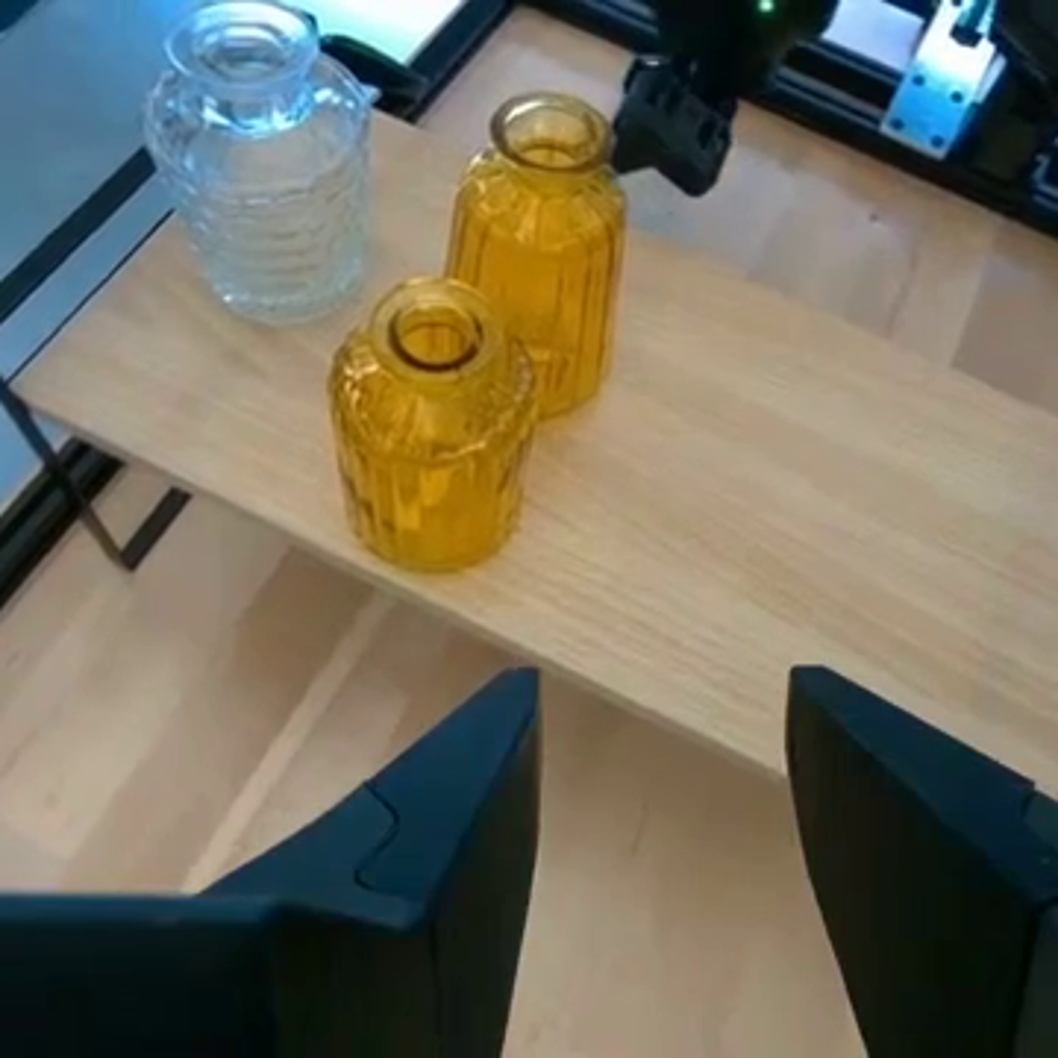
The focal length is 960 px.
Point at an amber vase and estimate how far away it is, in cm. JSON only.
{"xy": [536, 251], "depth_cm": 29.3}
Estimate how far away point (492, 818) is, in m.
0.07
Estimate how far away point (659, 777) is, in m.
0.46
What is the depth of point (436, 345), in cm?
26.4
